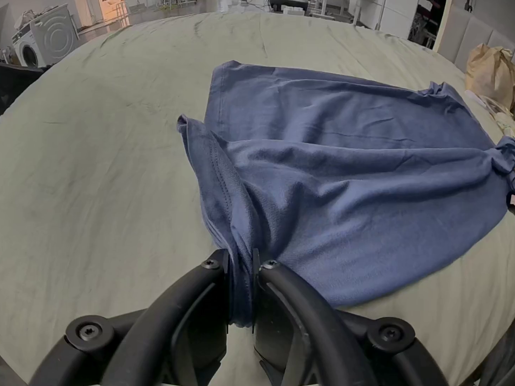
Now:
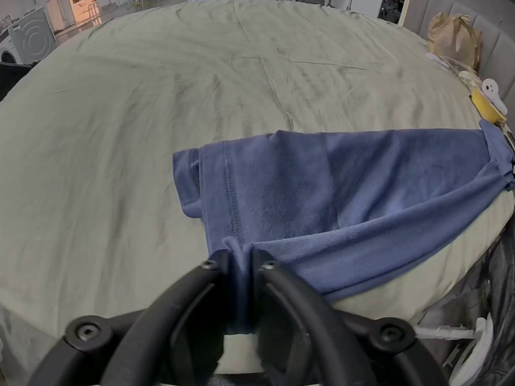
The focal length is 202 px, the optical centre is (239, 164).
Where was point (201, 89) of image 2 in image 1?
hidden
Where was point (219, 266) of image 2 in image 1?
on the gripper
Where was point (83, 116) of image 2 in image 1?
[65, 172]
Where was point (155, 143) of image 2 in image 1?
[133, 248]
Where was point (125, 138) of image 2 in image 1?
[100, 227]
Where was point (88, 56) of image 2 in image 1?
[91, 75]
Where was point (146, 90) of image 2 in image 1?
[133, 150]
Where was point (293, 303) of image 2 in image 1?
on the gripper
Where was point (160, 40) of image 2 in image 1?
[167, 65]
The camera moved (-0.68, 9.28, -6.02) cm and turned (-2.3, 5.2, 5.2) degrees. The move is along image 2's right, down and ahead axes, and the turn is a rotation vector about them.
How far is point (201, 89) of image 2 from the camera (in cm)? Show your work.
Match in image 1: hidden, so can't triangulate
Depth ≈ 25.3 cm
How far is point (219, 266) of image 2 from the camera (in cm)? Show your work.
Match in image 1: it moves with the camera, so can't triangulate
Depth ≈ 8.8 cm
